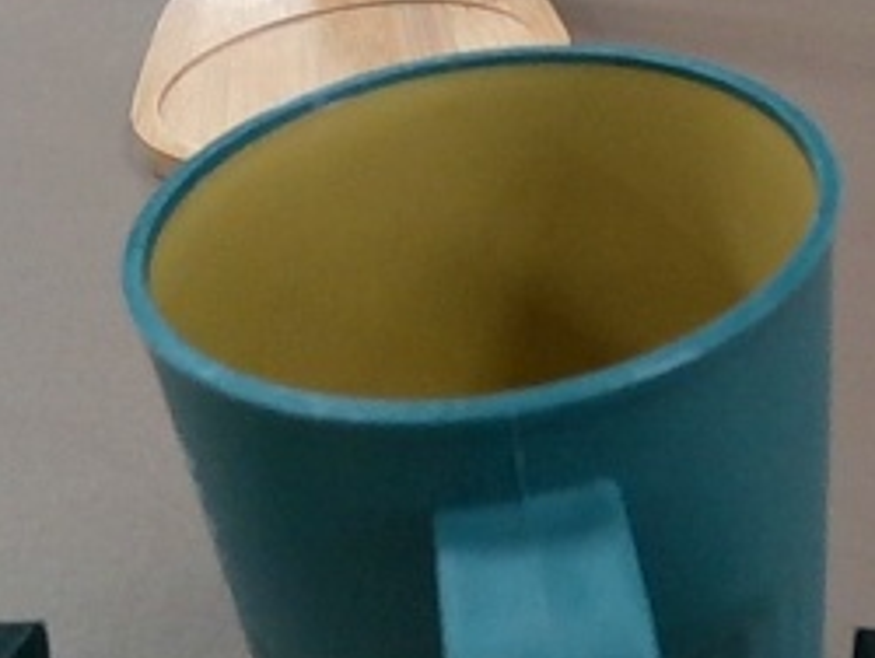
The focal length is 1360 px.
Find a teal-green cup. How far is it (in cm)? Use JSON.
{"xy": [481, 316], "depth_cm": 20.5}
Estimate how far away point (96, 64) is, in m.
0.487
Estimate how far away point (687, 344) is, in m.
0.127
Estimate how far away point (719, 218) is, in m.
0.183
